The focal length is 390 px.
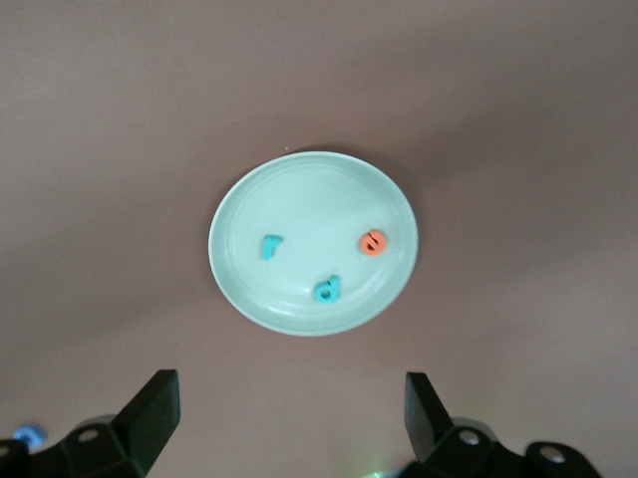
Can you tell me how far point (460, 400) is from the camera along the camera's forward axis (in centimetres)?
51.9

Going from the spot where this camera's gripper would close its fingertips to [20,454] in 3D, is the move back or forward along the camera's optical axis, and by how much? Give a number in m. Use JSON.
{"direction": "back", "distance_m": 0.065}

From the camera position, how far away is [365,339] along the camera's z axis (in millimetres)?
455

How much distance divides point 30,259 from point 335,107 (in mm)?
328

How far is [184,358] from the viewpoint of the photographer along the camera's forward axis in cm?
44.7

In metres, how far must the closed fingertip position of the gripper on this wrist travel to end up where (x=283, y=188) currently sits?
0.223

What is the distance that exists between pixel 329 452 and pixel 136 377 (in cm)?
28.7

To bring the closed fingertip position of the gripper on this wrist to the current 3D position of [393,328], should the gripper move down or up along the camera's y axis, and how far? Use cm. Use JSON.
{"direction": "down", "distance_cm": 4.3}

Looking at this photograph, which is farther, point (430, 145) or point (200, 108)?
point (430, 145)

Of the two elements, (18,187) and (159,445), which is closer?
(159,445)

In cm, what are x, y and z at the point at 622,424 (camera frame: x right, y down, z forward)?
(44.8, 27.5, 57.0)

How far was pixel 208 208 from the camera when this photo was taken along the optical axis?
364 mm

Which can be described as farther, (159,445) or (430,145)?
(430,145)

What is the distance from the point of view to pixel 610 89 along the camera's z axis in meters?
0.342

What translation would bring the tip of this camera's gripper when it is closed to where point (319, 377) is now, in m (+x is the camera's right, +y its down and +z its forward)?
(0.008, 0.111, 0.314)

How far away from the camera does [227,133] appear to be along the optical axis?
1.096ft

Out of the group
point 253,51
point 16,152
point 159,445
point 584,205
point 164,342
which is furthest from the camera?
point 164,342

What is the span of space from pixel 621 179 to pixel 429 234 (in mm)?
199

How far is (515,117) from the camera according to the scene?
1.138ft

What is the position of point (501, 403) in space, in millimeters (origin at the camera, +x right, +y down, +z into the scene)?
(249, 226, 528)

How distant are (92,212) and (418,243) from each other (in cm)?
31.8

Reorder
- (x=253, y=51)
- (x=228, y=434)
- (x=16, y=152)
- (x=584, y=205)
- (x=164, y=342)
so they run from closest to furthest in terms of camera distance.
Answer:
(x=253, y=51), (x=16, y=152), (x=584, y=205), (x=164, y=342), (x=228, y=434)

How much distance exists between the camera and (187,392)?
1.551ft

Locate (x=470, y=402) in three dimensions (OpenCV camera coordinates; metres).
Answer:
(0.203, 0.222, 0.523)

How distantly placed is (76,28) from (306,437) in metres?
0.523

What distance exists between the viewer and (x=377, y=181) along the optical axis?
0.351 meters

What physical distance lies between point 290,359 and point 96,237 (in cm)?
24.9
